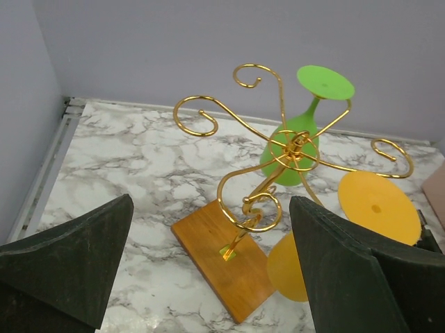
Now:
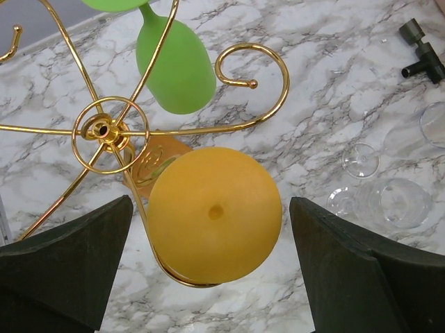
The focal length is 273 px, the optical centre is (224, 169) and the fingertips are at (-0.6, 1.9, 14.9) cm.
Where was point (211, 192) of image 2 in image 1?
[374, 195]
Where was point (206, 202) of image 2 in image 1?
[370, 200]
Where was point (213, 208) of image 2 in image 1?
[374, 206]
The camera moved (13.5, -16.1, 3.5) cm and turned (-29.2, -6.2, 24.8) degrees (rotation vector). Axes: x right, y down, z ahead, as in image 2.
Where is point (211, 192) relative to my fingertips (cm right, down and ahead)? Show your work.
Match in image 1: (374, 195)
Lens distortion: small
With the camera's turn undone = (374, 195) rotated by (29.2, 6.2, -24.8) degrees = (406, -45)
Disparity in y = -45 − 192 = -237 px
Pixels from centre = -45 − 169 = -214 px
Depth = (focal length × move down − pixels from centre × move ahead) / disparity = (273 × (-16.1) − (-214) × 3.5) / (-237) = (-4395.3 − (-749)) / (-237) = -3646.3 / (-237) = 15.4 cm
Right of the camera = (x − centre x) × depth / focal length = (211 − 224) × 15.4 / 273 = -0.7 cm
Down from the camera = (y − centre y) × depth / focal length = (192 − 169) × 15.4 / 273 = 1.3 cm
Offset = (right, down, depth) − fingertips = (-0.7, 1.3, 15.4) − (-0.6, 1.9, 14.9) = (-0.1, -0.6, 0.5) cm
Between the fingers? maybe
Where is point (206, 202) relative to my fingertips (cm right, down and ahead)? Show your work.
Match in image 1: (370, 200)
Lens distortion: small
With the camera's turn undone = (370, 200) rotated by (29.2, 6.2, -24.8) degrees = (401, -35)
Disparity in y = -35 − 202 = -237 px
Pixels from centre = -35 − 169 = -204 px
Depth = (focal length × move down − pixels from centre × move ahead) / disparity = (273 × (-16.1) − (-204) × 3.5) / (-237) = (-4395.3 − (-714)) / (-237) = -3681.3 / (-237) = 15.5 cm
Right of the camera = (x − centre x) × depth / focal length = (206 − 224) × 15.5 / 273 = -1.0 cm
Down from the camera = (y − centre y) × depth / focal length = (202 − 169) × 15.5 / 273 = 1.9 cm
Offset = (right, down, depth) − fingertips = (-1.0, 1.9, 15.5) − (-0.6, 1.9, 14.9) = (-0.4, 0.0, 0.6) cm
Between the fingers? yes
